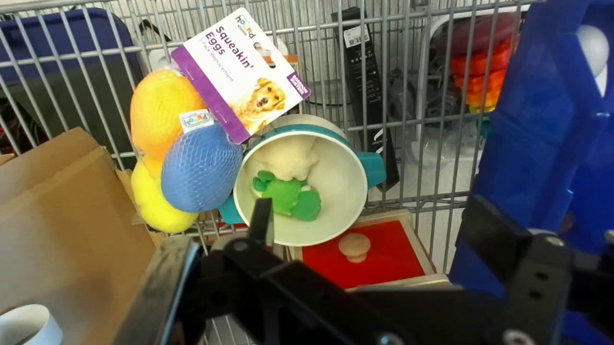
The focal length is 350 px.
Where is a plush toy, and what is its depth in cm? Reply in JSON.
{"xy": [171, 221], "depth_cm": 32.3}
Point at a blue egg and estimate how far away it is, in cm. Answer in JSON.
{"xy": [203, 158], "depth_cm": 27.1}
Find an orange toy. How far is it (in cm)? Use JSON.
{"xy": [165, 97], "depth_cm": 27.9}
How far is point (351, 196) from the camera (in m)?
0.354
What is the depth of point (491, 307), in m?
0.086
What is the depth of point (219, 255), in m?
0.114
